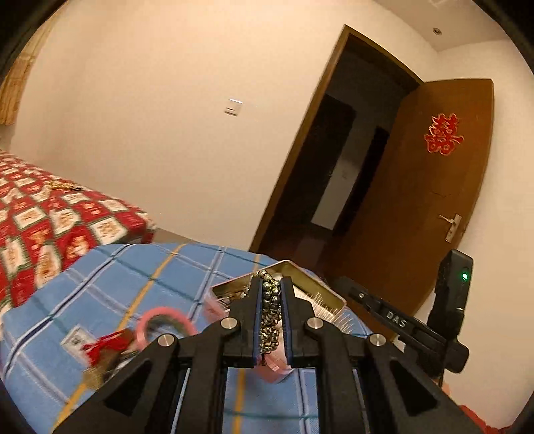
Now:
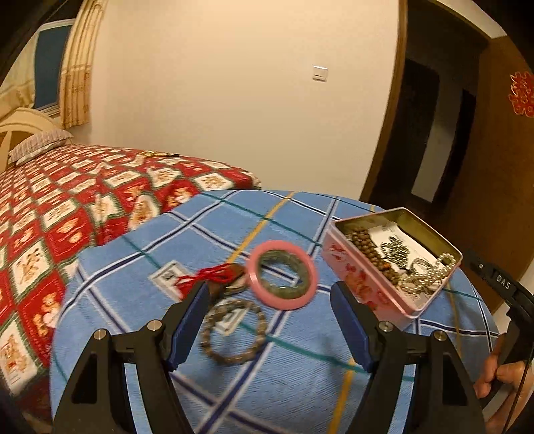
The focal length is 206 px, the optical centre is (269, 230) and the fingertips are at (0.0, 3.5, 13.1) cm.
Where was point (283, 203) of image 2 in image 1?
[170, 260]
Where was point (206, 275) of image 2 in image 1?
[105, 342]
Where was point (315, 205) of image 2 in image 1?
[200, 260]
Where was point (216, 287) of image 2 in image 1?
[114, 354]
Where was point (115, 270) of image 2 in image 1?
[34, 336]
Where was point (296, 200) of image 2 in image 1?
[182, 255]
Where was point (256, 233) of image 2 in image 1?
[144, 294]
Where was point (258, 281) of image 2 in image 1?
[147, 345]
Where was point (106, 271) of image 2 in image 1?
[27, 337]
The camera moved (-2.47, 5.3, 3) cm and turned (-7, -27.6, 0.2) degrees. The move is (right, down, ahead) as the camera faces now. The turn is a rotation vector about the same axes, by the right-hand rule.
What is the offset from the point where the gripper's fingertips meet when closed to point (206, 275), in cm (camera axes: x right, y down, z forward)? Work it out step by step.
Same point in image 1: (105, 342)
Lens distortion: too large to triangulate
Estimated depth ≈ 18.0 cm
Right of the camera ≈ -5.8 cm
Down from the camera ≈ 4.1 cm
Offset = (right, down, depth) − fingertips = (-5.8, 4.1, 18.0) − (0.0, 3.5, 13.1) = (-5.8, 0.6, 4.9) cm
Between the fingers? no
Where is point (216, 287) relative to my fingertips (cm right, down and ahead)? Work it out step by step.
Same point in image 1: (114, 354)
Lens distortion: too large to triangulate
Estimated depth ≈ 17.7 cm
Right of the camera ≈ -4.8 cm
Down from the camera ≈ 5.2 cm
Offset = (right, down, depth) − fingertips = (-4.8, 5.2, 17.7) − (0.0, 3.5, 13.1) = (-4.8, 1.7, 4.6) cm
Between the fingers? no
